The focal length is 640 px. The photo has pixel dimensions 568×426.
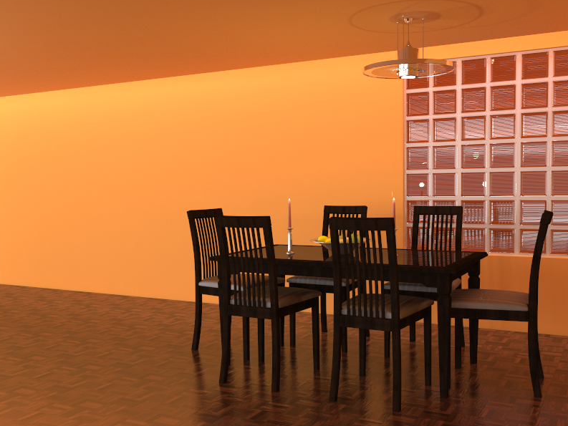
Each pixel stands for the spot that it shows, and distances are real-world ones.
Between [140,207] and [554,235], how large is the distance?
3229 millimetres

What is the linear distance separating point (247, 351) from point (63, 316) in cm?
190

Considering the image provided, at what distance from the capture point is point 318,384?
296cm

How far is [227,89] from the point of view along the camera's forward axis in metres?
4.86

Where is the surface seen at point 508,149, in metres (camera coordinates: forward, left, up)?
(3.90, -1.38, 0.39)

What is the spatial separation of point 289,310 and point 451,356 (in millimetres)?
1013

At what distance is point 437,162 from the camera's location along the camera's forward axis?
412 cm

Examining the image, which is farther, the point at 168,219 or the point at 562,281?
the point at 168,219

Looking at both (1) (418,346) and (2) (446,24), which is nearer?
(2) (446,24)

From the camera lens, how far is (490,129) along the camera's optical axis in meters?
3.95

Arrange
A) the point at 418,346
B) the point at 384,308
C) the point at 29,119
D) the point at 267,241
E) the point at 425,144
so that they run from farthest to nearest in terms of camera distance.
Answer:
the point at 29,119, the point at 425,144, the point at 418,346, the point at 267,241, the point at 384,308

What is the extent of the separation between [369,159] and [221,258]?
1.71 meters

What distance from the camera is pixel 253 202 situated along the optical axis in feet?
15.7

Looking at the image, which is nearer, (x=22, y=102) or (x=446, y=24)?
(x=446, y=24)

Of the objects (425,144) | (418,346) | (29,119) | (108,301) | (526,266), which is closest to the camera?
(418,346)

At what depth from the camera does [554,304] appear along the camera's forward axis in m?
3.80

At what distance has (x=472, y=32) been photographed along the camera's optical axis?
131 inches

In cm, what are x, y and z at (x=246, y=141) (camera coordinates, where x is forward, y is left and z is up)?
(480, 29, 54)

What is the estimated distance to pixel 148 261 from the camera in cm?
533

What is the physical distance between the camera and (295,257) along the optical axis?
124 inches

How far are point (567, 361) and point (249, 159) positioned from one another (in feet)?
8.52

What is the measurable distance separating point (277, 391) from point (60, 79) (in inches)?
117

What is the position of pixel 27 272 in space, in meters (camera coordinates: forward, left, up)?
(6.06, 2.44, -0.57)
